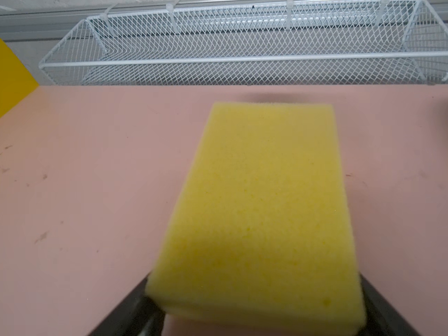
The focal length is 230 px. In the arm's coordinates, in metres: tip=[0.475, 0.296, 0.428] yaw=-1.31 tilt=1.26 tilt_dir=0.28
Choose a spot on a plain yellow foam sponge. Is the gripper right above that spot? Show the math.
Plain yellow foam sponge: at (257, 263)
Spot straight below the gripper: (259, 278)
Gap right in the image ~ 0.001 m
Gap up in the image ~ -0.003 m
Image right, in the arm's axes = (cos(yaw), sin(yaw)) = (cos(-1.31), sin(-1.31)) = (0.258, -0.966)
Image up, in the arm's axes = (-sin(yaw), cos(yaw)) = (0.966, 0.258)
Move = gap right * image right + gap up * image up = 0.001 * (0.258, -0.966) + (-0.003) * (0.966, 0.258) = (-0.003, -0.002) m
Target = tip + move = (0.475, 0.296) + (-0.003, -0.002) = (0.472, 0.294) m
Distance to move = sqrt((-0.003)**2 + (-0.002)**2) = 0.004 m
Lined up (within 0.02 m)? 0.004 < 0.02, so yes
